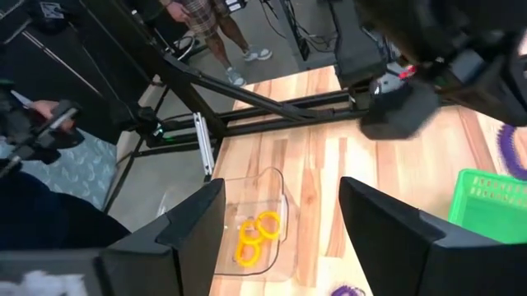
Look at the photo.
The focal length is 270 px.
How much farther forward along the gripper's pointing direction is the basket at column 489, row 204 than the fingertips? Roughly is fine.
23 centimeters.
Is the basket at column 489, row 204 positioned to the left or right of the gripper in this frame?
Right.
